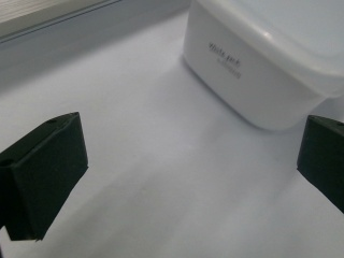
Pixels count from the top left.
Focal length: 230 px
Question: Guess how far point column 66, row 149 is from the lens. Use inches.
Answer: 3.2

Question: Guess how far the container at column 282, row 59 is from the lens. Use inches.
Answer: 4.5

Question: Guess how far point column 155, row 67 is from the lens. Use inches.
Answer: 7.1

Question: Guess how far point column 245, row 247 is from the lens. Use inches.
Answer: 4.7

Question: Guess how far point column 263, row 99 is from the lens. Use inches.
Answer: 5.5

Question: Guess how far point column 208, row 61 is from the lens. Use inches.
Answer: 6.3

